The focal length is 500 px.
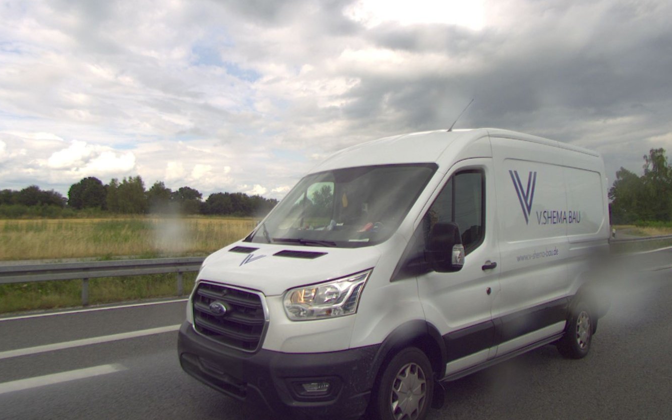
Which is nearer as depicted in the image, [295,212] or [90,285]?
[295,212]

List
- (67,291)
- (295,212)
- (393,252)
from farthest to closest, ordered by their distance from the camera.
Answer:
(67,291) → (295,212) → (393,252)

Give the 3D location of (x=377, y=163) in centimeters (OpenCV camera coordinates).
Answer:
(39, -42, 481)

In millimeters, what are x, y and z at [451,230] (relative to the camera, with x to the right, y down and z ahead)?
(859, 148, 3791)

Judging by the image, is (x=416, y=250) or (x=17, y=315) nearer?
(x=416, y=250)

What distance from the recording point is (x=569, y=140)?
5.81m

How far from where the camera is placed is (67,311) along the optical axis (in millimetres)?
7997

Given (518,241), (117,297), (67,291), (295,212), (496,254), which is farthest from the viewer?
(67,291)

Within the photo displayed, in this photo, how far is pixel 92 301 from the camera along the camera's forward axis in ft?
30.9

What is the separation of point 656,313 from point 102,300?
1003 cm

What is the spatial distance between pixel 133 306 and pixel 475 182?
6.50 metres

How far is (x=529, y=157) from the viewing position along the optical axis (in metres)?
4.95

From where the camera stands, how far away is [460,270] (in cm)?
395

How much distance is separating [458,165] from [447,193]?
0.32 meters

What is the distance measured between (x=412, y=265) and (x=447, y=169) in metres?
1.05

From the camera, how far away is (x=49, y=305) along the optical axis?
8.83 metres

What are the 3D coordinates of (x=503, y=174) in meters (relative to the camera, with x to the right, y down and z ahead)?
(1.49, -0.30, 4.59)

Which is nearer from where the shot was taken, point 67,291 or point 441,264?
point 441,264

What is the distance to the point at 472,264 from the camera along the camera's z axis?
4126 mm

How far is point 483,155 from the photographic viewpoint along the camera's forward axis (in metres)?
4.42

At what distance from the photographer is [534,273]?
488cm

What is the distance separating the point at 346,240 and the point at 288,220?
130 cm

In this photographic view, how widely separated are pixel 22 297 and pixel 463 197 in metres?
8.21
